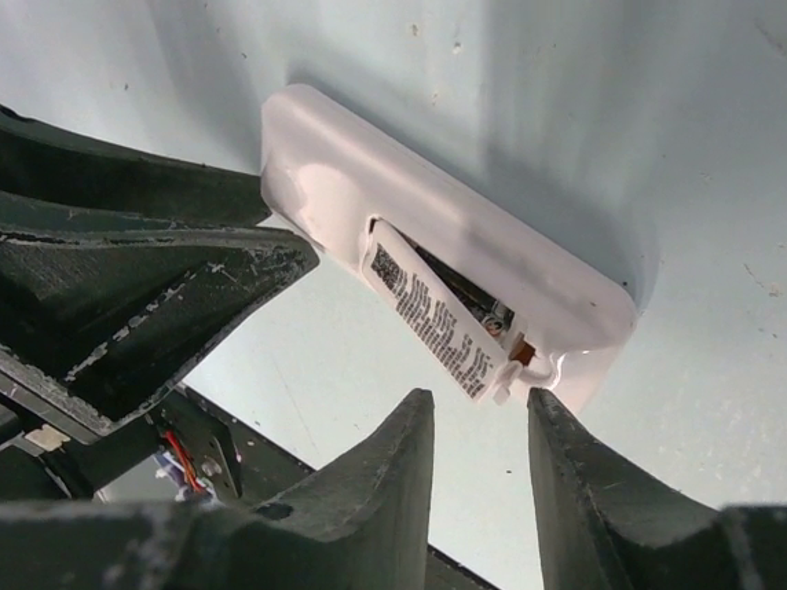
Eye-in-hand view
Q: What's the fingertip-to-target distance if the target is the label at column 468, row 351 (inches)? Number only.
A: 0.6
